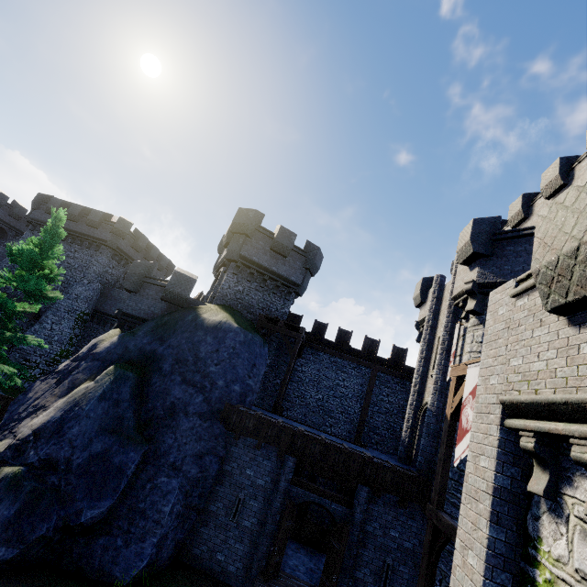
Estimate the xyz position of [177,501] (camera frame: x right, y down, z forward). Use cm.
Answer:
(-435, 778, 1099)

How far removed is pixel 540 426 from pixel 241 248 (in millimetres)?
17104

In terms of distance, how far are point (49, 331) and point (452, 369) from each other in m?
31.2

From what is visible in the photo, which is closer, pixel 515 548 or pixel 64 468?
pixel 515 548

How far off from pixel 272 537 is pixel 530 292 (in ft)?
40.3

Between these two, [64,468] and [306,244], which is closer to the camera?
[64,468]

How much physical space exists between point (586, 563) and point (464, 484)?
213 centimetres

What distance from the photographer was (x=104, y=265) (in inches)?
1156

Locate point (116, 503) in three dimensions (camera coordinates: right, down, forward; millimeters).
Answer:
(-6143, 7291, 10211)

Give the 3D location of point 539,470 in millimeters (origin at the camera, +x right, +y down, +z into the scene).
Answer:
(3795, 2735, 4523)

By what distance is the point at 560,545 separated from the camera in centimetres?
399

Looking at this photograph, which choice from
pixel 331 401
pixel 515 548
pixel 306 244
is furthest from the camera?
pixel 306 244

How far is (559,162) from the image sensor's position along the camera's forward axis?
15.9 m

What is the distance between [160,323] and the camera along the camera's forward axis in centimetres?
1573

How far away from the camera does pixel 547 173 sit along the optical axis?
658 inches

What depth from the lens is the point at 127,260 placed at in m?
31.9

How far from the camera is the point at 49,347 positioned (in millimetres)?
25500

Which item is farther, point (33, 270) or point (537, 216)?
point (33, 270)

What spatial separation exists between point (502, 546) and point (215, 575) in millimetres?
11158

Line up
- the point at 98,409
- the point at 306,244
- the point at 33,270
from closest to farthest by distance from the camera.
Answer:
the point at 98,409, the point at 33,270, the point at 306,244

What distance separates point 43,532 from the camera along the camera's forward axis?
8.91 m

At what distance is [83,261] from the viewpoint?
29.0 meters

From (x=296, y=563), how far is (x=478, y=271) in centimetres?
1490
